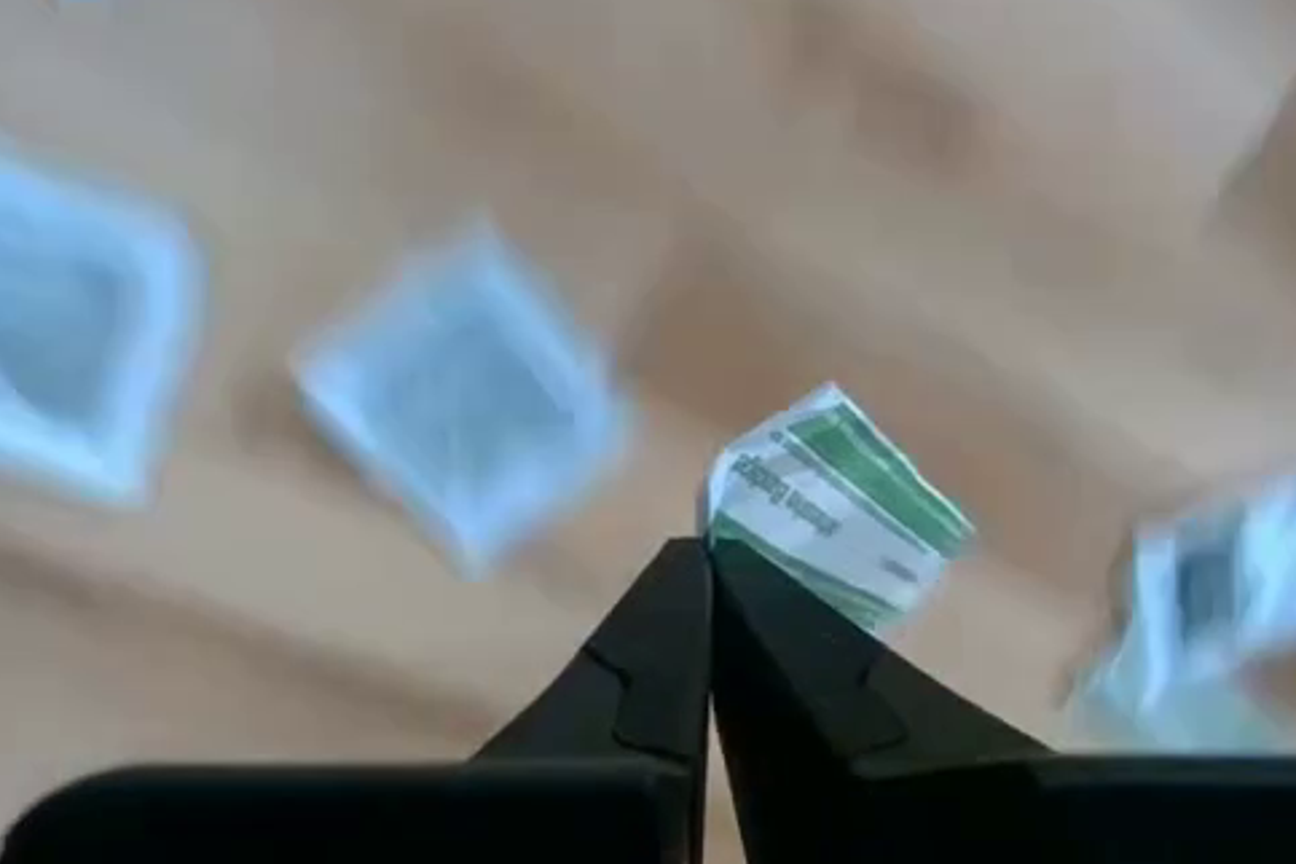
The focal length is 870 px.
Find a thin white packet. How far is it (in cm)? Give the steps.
Location: (460, 390)
Edges: (384, 296), (556, 512)
Apparent size = √((556 − 384)² + (512 − 296)²) = 276 px
True size ≈ 6.0 cm
Depth = focal length × true size ÷ apparent size = 870 × 6.0 ÷ 276 = 18.9 cm
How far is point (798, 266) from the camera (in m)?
0.186
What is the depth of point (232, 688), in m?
0.201
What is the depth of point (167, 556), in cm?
18.7
